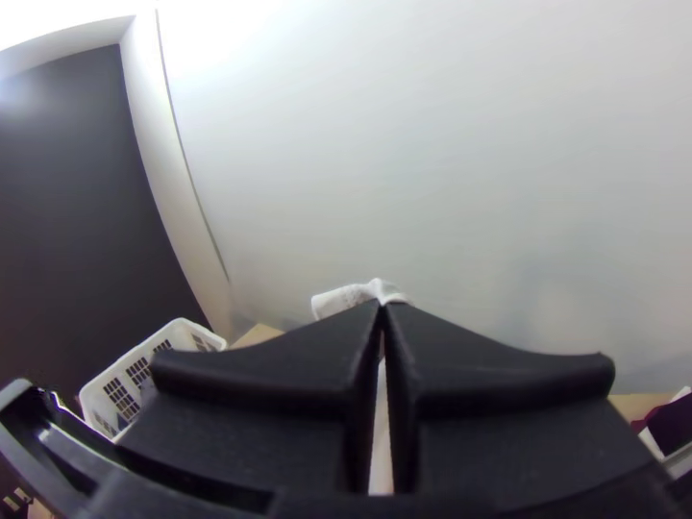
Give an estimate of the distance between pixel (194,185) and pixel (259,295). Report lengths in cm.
48.7
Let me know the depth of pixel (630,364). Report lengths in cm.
49.7
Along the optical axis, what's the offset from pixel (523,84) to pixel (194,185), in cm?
75.5
